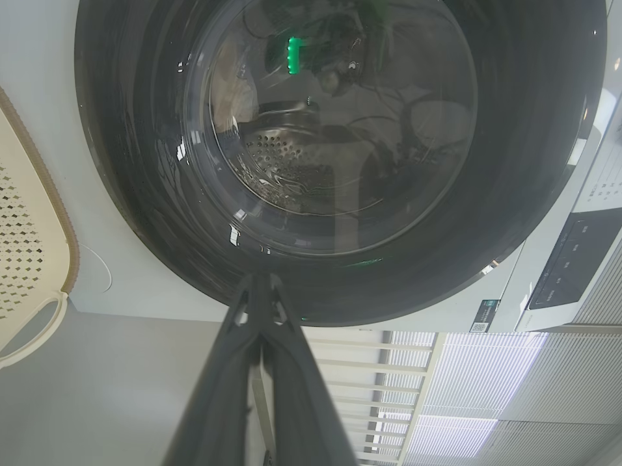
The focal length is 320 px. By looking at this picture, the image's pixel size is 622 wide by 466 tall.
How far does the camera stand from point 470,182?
0.332 metres

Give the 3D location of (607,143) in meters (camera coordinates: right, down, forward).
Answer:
(0.280, -0.086, 0.327)

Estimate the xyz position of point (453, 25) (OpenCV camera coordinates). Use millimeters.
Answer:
(118, -174, 274)

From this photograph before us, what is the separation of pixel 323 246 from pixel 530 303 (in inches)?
11.09

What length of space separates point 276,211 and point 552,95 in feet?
0.872

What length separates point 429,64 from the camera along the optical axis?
0.294 m

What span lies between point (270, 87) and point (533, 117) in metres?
0.228

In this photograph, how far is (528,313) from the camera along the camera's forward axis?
452mm

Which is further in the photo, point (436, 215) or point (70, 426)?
point (70, 426)

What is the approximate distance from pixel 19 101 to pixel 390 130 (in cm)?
41.2

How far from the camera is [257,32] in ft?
0.930

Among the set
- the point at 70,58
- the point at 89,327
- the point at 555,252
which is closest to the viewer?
the point at 70,58

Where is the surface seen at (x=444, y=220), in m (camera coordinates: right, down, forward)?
(0.139, -0.013, 0.356)

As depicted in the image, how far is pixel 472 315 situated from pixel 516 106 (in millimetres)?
277

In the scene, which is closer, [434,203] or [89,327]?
[434,203]

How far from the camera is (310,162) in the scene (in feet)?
1.134

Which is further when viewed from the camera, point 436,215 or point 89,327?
point 89,327

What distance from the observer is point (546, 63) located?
255 millimetres

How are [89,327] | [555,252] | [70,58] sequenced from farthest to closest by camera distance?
[89,327] > [555,252] > [70,58]

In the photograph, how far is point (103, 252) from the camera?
42.4cm

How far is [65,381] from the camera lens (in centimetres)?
49.5

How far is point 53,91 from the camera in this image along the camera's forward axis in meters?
0.305

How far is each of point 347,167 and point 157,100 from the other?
0.671 ft
